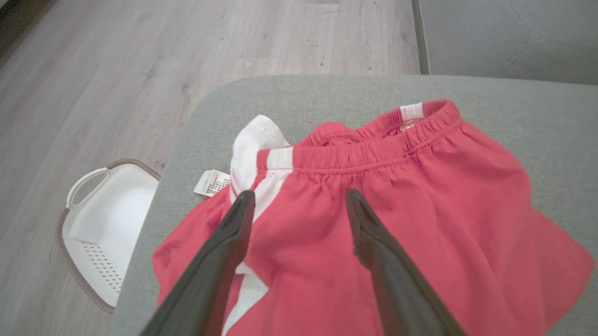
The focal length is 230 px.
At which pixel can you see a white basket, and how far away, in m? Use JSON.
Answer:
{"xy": [107, 223], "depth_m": 0.539}

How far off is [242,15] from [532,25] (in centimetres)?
104.3

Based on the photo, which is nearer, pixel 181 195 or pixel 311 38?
pixel 181 195

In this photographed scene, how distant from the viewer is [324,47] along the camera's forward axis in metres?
0.86

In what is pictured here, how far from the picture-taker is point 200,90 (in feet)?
2.77

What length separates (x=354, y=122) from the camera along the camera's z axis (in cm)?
25.5

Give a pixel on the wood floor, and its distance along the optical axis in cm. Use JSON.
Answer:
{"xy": [139, 70], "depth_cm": 93.5}

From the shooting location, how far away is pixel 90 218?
0.53 metres

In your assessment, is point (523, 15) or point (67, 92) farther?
point (67, 92)

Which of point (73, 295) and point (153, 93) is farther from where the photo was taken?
point (153, 93)

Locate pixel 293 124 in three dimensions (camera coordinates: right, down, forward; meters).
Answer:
(-0.007, -0.062, 0.264)

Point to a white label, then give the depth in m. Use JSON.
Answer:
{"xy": [212, 182], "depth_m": 0.241}

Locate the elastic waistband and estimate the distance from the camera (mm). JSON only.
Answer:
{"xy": [364, 157], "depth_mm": 192}

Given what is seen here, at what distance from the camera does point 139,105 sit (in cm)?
84.7

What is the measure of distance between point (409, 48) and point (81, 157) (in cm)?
123.1

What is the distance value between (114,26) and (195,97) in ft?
2.59

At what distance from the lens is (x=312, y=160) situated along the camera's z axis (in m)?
0.19

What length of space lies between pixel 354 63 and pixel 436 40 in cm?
26.4

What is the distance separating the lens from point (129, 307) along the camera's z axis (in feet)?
0.70

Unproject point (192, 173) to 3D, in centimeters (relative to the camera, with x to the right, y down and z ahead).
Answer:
(-12.0, -0.6, 25.7)

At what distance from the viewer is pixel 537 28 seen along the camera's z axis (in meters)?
0.33
